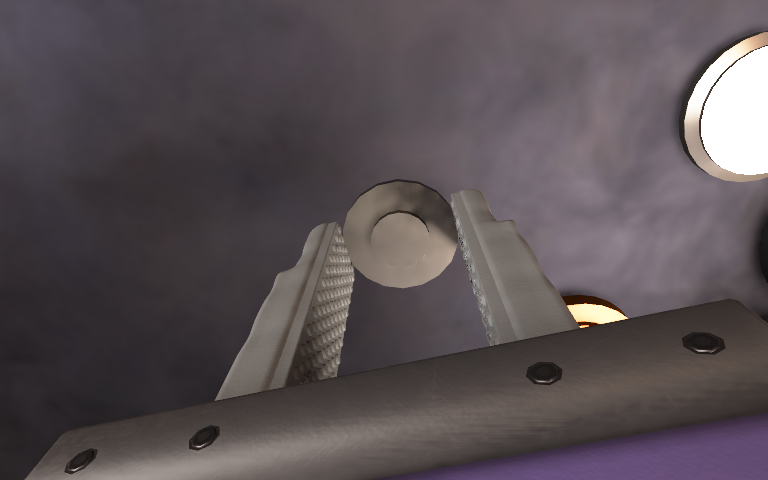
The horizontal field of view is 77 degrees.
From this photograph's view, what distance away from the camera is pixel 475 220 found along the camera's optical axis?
0.483 feet

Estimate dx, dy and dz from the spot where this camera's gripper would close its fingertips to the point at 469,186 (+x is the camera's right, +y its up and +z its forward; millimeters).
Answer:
(38, 26, 65)

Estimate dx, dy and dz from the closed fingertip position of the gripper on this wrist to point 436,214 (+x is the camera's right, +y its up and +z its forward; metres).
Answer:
(0.013, 0.008, -0.007)

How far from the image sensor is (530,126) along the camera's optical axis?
0.238 m

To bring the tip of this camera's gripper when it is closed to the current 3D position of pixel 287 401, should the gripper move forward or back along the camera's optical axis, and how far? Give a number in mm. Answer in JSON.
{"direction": "back", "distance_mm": 111}

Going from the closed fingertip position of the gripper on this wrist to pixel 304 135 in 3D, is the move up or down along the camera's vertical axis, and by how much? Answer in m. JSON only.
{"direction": "up", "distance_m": 0.051}

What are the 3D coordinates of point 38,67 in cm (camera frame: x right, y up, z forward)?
(-16.6, 8.3, 23.1)

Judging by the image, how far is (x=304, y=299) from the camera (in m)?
0.130

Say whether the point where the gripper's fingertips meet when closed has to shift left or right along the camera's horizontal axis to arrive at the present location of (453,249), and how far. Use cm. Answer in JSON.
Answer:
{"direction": "right", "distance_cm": 2.0}

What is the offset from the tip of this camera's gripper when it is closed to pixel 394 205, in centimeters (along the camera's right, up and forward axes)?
(-0.3, 1.1, -0.8)

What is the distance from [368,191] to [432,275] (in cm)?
4.2

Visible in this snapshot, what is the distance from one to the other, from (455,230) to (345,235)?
1.64 inches

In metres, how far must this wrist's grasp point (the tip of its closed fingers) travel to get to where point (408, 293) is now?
0.096

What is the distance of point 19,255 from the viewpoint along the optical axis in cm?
27.1

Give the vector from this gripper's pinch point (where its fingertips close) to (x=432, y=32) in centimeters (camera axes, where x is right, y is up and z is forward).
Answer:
(1.6, 9.4, 3.6)

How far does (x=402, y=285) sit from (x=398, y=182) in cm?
4.2

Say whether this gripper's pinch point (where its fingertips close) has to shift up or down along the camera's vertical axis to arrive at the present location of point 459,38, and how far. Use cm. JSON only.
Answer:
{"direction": "up", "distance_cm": 9.1}

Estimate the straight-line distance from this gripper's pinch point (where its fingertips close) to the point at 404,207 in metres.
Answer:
0.013

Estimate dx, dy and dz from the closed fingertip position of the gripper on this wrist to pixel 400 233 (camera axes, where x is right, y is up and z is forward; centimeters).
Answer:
(0.0, 0.1, -0.7)

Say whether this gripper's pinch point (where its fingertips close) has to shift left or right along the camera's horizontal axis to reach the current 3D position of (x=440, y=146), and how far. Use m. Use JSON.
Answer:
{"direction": "right", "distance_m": 0.022}
